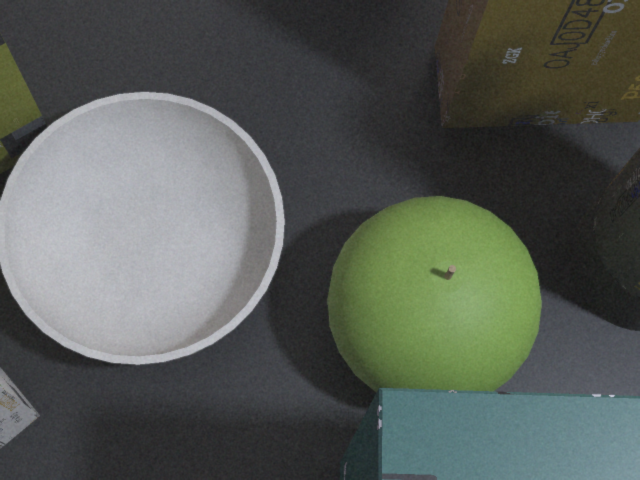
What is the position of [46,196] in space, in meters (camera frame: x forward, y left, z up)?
(0.452, 0.111, 0.018)

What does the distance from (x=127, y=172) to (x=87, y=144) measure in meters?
0.021

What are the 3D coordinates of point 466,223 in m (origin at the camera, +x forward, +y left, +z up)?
(0.399, -0.053, 0.006)

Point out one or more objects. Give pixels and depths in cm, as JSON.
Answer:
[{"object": "bowl", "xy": [140, 228], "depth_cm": 46.2}]

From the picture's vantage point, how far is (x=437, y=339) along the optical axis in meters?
0.386

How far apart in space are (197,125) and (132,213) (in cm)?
4.6

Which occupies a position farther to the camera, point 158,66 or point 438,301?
point 158,66

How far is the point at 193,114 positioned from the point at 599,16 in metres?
0.163

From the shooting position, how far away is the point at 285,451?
17.35 inches

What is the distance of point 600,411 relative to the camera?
0.900 ft

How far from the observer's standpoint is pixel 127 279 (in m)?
0.455

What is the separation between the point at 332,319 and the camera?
1.353 feet

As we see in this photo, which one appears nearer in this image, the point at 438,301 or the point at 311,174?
the point at 438,301

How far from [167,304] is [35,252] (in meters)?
0.056

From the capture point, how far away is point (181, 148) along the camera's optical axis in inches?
18.25

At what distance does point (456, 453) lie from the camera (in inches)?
10.62

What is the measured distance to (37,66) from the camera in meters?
0.486

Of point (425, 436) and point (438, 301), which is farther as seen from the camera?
point (438, 301)
